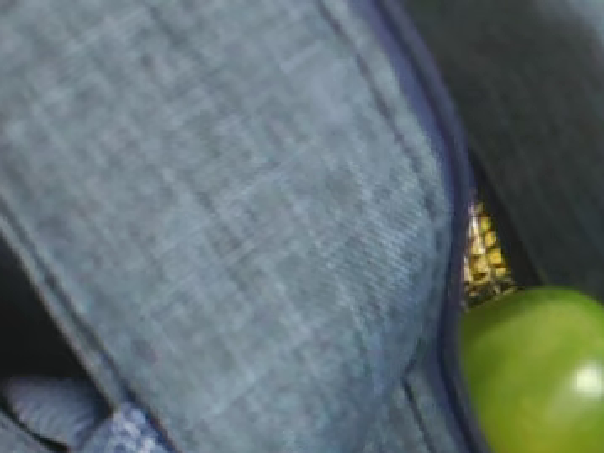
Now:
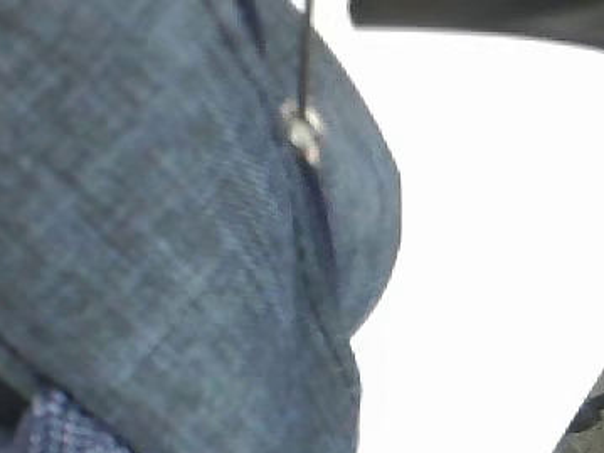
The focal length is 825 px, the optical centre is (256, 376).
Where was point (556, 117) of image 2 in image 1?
out of view
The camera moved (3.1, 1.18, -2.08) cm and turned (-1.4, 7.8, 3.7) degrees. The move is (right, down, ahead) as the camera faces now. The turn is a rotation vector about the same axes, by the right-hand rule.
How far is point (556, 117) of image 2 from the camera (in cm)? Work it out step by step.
Same point in image 1: out of view, so can't triangulate
Estimated depth ≈ 47.4 cm
